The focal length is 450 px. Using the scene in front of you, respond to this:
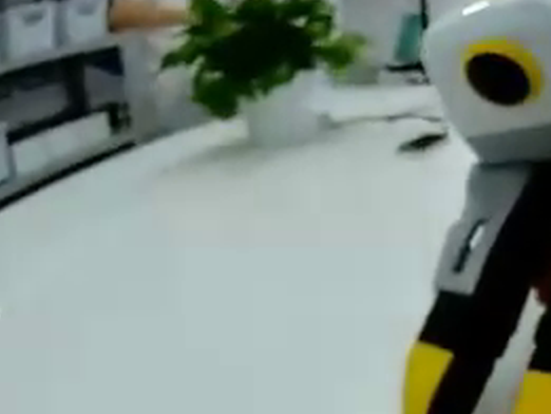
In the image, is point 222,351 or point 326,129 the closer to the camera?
point 222,351

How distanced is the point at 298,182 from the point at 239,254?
0.197 m

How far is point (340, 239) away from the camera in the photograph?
0.350m

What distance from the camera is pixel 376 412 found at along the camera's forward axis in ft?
0.558

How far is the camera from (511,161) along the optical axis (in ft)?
0.533

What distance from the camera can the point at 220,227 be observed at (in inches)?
17.19

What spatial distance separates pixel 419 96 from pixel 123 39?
65.38 inches

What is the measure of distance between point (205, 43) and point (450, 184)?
495 millimetres

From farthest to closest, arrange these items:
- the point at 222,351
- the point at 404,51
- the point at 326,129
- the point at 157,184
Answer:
1. the point at 404,51
2. the point at 326,129
3. the point at 157,184
4. the point at 222,351

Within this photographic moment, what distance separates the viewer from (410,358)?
15.0cm

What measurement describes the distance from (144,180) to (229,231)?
39.7cm

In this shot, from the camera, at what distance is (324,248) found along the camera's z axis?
0.342 m

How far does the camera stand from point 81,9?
6.557 ft

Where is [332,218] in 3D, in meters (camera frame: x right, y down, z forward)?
(0.051, 0.010, 0.402)

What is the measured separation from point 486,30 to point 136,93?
96.68 inches

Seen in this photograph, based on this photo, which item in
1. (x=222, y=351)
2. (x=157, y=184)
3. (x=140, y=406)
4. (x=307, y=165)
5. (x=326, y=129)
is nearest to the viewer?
(x=140, y=406)

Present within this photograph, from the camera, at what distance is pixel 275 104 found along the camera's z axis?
0.783 meters

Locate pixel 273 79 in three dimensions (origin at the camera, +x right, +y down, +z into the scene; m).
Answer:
(-0.012, -0.212, 0.732)

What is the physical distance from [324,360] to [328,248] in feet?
0.447

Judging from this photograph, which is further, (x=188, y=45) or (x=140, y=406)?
(x=188, y=45)

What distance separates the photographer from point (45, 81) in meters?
2.476

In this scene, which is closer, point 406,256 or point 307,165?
point 406,256

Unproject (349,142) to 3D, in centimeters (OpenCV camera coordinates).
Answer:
(11.8, -10.7, 73.1)
